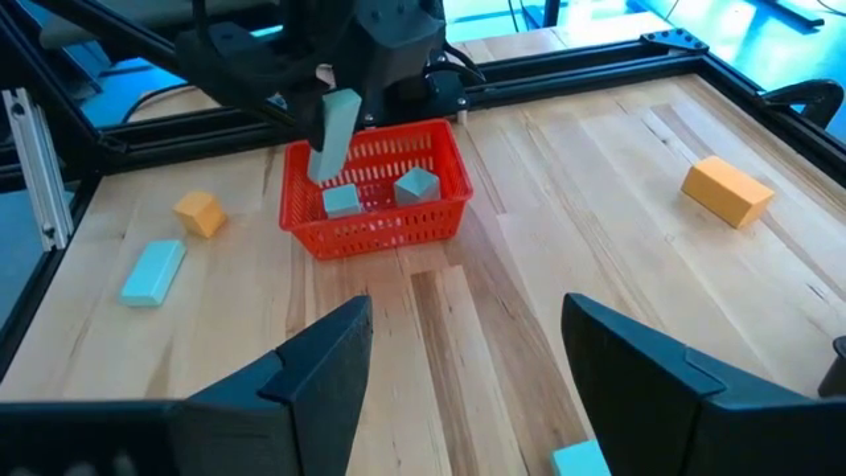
The lateral move that lines the hand up with the small teal block seen at [146, 288] is twenty-five centimetres left.
The straight-line distance between the gripper tips and the orange block seen at [721, 187] is thirty-seven centimetres.
The approach-axis offset between the TCP and the small teal block seen at [146, 288] is twenty-two centimetres.
